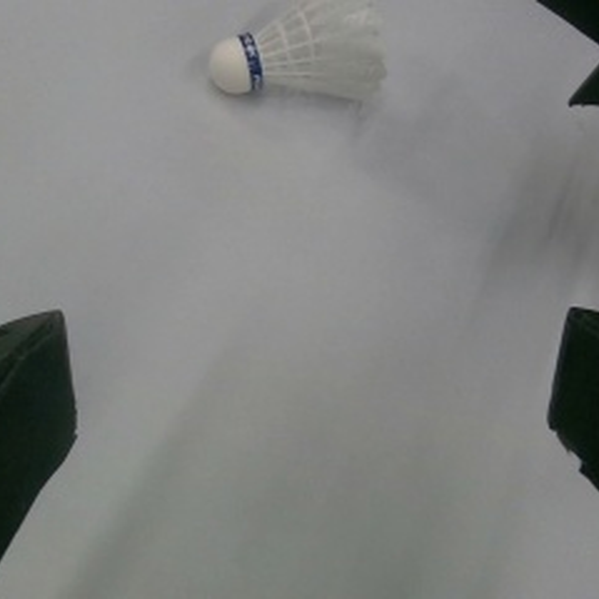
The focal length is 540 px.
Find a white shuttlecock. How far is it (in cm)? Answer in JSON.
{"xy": [313, 53], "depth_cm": 25.2}
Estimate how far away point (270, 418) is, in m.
0.216
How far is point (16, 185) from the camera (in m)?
0.225
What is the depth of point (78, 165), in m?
0.236
